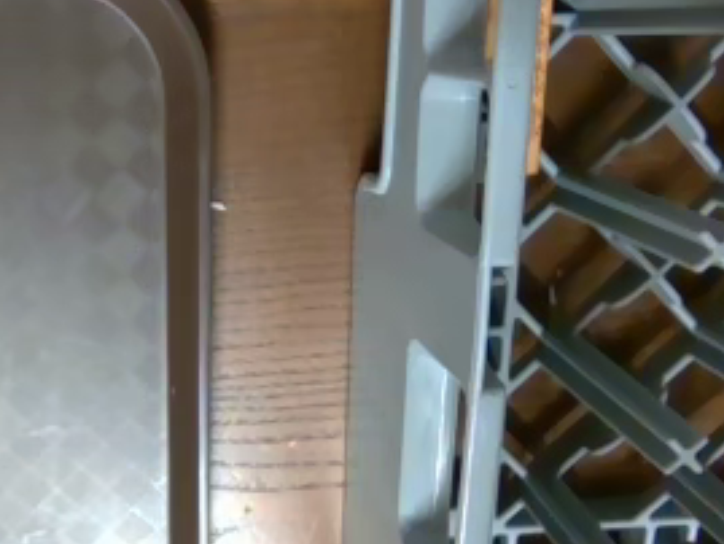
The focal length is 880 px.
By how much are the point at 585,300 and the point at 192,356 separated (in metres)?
0.133

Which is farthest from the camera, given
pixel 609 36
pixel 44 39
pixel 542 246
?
pixel 542 246

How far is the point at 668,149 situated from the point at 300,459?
0.162m

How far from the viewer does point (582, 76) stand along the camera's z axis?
293 mm

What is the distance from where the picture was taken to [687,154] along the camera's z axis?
0.304m

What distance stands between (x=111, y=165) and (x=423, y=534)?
0.147 meters

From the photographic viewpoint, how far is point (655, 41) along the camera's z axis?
0.949ft

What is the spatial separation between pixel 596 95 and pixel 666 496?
14.6 centimetres

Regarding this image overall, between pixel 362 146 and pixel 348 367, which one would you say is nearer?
pixel 362 146

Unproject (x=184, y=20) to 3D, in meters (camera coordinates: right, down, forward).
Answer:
(-0.054, -0.077, 0.264)

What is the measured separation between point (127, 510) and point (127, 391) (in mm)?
47

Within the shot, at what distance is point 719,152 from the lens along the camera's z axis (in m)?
0.308

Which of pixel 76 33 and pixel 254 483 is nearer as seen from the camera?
pixel 76 33

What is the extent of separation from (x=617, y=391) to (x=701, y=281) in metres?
0.078

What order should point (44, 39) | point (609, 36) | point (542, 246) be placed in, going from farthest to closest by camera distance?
1. point (542, 246)
2. point (609, 36)
3. point (44, 39)

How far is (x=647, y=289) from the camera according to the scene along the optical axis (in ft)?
1.039

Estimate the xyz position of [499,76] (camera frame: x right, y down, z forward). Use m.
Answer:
(0.027, -0.040, 0.188)

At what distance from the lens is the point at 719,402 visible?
0.335 m

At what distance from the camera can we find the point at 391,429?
0.269 m

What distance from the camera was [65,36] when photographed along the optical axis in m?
0.259

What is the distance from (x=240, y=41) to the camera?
0.274 metres

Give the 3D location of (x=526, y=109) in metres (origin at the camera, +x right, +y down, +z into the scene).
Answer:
(0.033, -0.033, 0.190)

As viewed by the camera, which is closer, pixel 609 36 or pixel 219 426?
pixel 609 36
